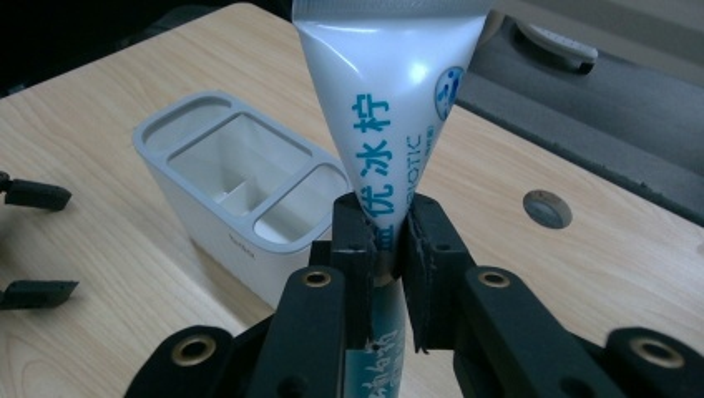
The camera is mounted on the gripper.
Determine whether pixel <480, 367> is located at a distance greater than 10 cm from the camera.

no

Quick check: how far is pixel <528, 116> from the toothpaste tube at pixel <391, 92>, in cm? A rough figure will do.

Just about 155 cm.

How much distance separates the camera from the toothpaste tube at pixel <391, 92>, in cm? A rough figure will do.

It's 7 cm away.

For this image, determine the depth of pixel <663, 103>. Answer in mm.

Its depth is about 1539 mm.

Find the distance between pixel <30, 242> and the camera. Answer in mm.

The camera is 309 mm from pixel <30, 242>.

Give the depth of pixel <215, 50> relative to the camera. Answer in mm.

Maybe 492 mm.

